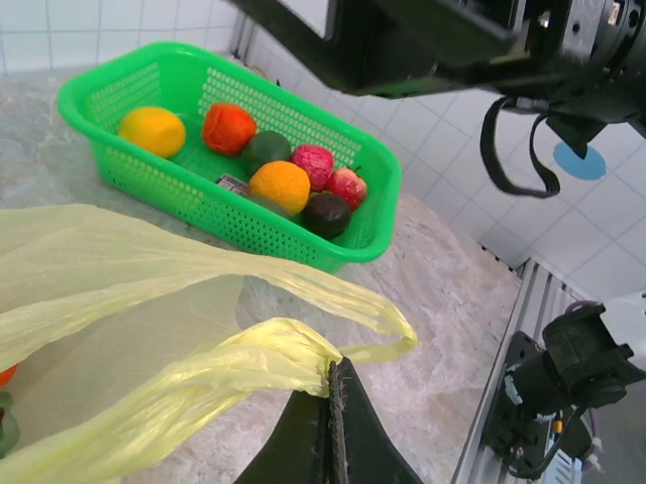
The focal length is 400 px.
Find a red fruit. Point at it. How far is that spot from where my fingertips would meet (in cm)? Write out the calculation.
Where the fingertips would meet: at (327, 380), depth ≈ 9.6 cm
Red fruit: at (344, 184), depth ≈ 55.2 cm
Ahead = object depth - fingertip depth = 55.2 - 9.6 = 45.6 cm
Right of the fingertips ≈ 3.0 cm
Down from the fingertips ≈ -11.6 cm
Total distance = sqrt(ahead^2 + right^2 + down^2) = sqrt(45.6^2 + 3.0^2 + (-11.6)^2) = 47.1 cm
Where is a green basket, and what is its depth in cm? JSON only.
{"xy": [180, 78], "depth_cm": 57.3}
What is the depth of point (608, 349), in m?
0.377
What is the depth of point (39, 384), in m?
0.301
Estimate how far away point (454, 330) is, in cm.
52.4
